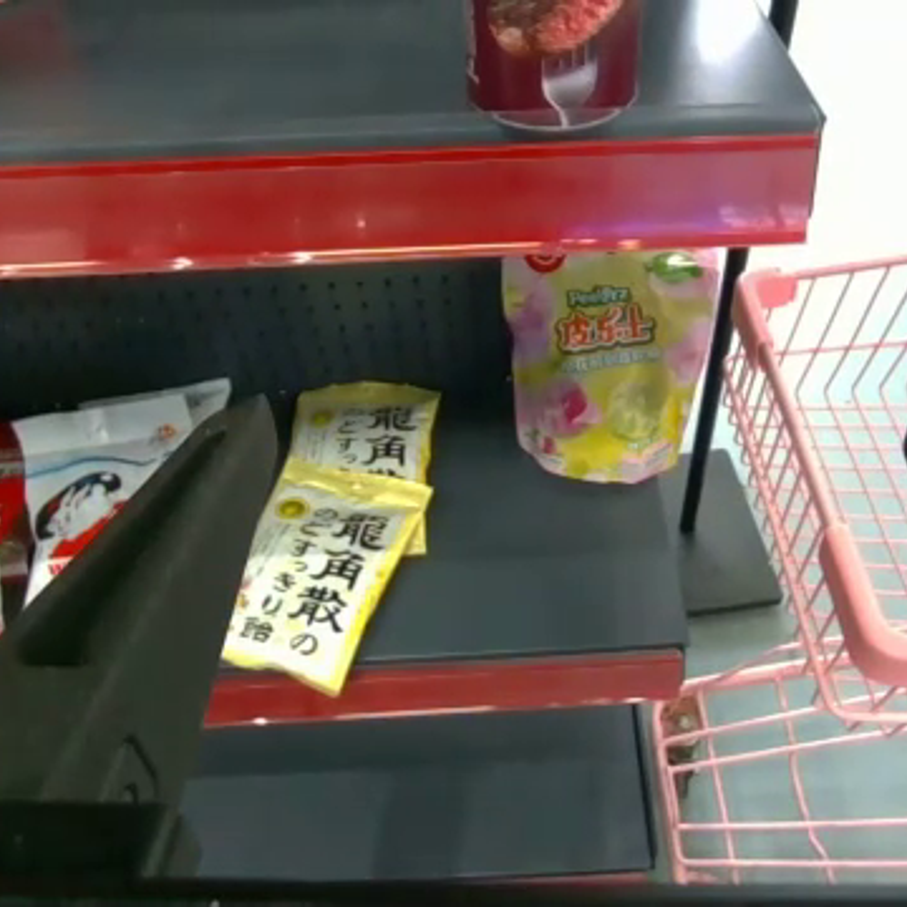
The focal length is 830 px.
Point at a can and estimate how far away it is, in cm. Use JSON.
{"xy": [553, 46], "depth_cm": 27.9}
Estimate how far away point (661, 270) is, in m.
0.642
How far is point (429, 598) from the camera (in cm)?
65.6
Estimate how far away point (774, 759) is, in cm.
106.3
